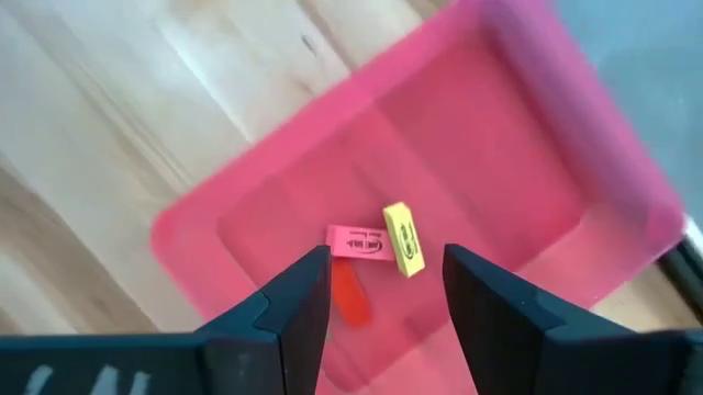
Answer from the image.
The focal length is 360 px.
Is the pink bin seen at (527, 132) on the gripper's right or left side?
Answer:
Right.
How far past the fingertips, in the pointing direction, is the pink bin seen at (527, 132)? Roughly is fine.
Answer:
~0.17 metres.
